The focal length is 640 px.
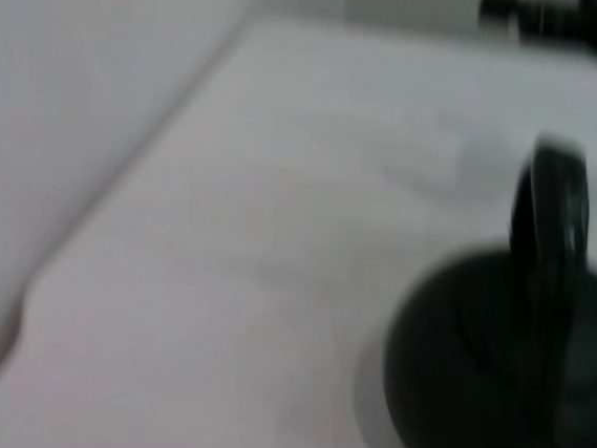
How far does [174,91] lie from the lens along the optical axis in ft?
1.993

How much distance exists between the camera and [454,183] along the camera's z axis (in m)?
0.520

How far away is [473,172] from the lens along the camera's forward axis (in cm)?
52.9

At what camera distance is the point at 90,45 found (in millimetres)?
480

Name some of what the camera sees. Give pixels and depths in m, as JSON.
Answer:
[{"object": "teapot", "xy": [502, 371], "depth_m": 0.281}]

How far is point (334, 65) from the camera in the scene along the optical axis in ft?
2.157

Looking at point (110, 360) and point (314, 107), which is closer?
point (110, 360)

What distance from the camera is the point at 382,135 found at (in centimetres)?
57.1

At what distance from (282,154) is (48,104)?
0.633 ft

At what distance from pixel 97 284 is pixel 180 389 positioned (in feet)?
0.376

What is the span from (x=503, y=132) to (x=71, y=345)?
393 mm

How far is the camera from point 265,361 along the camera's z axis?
39.8 centimetres

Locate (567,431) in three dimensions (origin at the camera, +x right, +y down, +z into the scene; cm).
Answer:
(11.2, 8.7, 26.8)

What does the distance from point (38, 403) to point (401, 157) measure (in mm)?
334

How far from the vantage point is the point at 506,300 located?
29.5 centimetres

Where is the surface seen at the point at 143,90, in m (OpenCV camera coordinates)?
(-0.134, -0.115, 0.558)

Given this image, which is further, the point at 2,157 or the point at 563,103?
the point at 563,103
